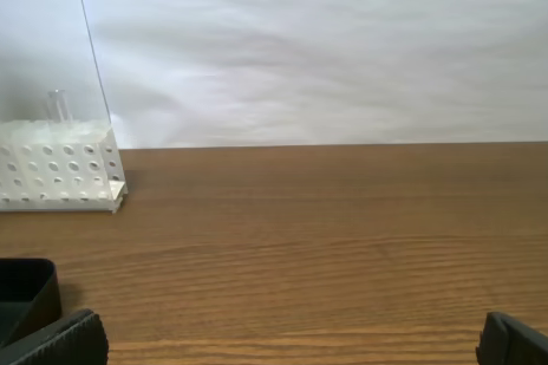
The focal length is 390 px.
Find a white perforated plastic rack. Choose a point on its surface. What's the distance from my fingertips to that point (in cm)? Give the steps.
Where the fingertips would meet: pixel (292, 335), depth: about 9.9 cm
White perforated plastic rack: pixel (18, 165), depth: about 42.4 cm
Forward = object depth - fingertip depth = 42.4 - 9.9 = 32.5 cm
Right of the fingertips: about -30.2 cm
Down from the fingertips: about -8.6 cm
Straight-line distance = sqrt(forward^2 + right^2 + down^2) = sqrt(32.5^2 + (-30.2)^2 + (-8.6)^2) = 45.2 cm
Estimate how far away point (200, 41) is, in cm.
53.8
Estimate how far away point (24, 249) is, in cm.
39.9
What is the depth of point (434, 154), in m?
0.608
